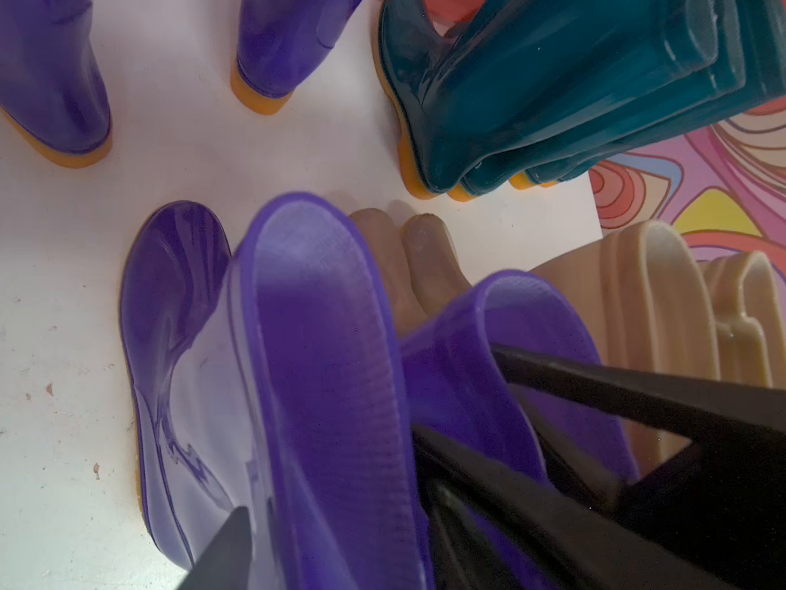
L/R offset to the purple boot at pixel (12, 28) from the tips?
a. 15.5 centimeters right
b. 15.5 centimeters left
b
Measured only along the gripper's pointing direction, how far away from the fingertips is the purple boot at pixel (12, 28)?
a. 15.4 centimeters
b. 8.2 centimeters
a
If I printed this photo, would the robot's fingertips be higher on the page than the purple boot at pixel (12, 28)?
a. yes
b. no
b
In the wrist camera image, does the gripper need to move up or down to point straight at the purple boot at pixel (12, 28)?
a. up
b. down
a
